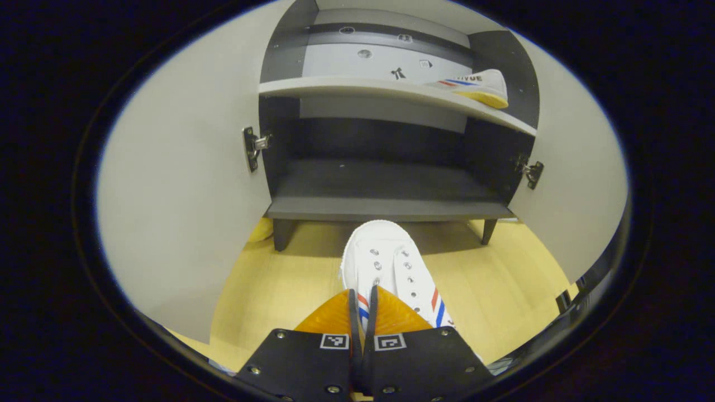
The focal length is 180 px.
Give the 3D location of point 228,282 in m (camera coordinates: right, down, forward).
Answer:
(-0.240, 0.166, 0.239)

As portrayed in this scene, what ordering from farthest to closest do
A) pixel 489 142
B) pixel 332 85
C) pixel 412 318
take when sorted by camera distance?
pixel 489 142 > pixel 332 85 > pixel 412 318

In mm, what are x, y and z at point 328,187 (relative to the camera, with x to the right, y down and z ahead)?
(-48, -31, 292)

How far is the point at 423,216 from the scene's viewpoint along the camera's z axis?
0.785ft

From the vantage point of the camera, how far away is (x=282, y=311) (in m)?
0.21

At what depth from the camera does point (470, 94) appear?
0.17 metres

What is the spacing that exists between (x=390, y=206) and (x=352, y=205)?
0.177ft

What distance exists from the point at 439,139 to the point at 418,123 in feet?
0.27

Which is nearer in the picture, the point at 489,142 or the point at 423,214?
the point at 423,214

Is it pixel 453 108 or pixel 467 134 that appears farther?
pixel 467 134

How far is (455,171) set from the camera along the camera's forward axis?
0.41m

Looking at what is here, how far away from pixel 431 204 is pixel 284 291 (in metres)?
0.29

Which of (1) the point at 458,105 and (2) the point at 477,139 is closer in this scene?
(1) the point at 458,105

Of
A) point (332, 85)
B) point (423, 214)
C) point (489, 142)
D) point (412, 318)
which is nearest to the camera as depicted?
point (412, 318)

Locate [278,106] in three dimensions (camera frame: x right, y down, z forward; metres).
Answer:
(-0.137, -0.193, 0.246)

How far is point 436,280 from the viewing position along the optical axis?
273 mm

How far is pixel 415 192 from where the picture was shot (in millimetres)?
291

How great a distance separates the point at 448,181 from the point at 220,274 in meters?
0.42

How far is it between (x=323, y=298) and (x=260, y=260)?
0.15 metres

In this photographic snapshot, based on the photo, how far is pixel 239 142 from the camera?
15.2 centimetres

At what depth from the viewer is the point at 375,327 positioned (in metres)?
0.08

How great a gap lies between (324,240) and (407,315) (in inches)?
11.08

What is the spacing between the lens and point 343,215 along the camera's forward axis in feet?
0.77
